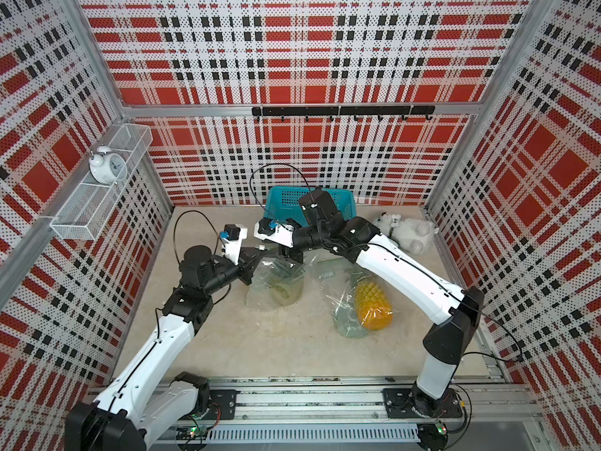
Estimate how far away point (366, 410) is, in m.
0.748
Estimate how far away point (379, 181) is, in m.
1.199
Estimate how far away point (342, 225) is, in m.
0.555
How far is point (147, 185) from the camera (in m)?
1.113
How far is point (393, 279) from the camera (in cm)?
49.7
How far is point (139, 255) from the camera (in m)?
1.047
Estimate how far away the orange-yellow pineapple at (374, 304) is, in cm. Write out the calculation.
Actual span ≈ 16.2 cm
Opposite edges: (365, 278), (382, 329)
Span in the image = sqrt((382 - 365)^2 + (329 - 278)^2) = 54 px
Focal length ≈ 280 px
Depth = focal length * actual span / span in the image = 280 * 16.2 / 54 = 84.0 cm
